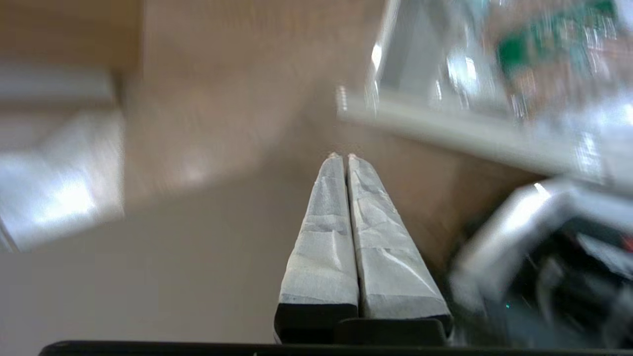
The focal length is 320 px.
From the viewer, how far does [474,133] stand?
44.8 cm

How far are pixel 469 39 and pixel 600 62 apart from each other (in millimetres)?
186

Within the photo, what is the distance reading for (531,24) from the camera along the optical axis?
46.4cm

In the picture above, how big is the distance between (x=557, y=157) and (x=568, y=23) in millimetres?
194

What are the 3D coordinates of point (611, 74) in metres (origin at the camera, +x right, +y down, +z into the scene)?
(0.399, -0.147, 0.436)

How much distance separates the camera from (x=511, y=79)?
1.513ft

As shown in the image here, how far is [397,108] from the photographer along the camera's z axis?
19.09 inches

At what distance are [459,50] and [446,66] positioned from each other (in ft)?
0.104

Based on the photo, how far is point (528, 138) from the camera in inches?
16.98

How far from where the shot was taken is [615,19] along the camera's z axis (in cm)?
43.8

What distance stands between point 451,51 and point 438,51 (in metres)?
0.025

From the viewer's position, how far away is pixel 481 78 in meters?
0.538

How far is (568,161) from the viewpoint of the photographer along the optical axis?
0.414 m

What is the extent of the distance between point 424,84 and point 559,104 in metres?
0.231

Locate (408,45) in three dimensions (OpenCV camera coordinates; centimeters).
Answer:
(17.1, -25.9, 60.7)

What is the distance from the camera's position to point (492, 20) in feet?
1.647

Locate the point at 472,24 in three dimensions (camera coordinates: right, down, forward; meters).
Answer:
(0.260, -0.267, 0.540)
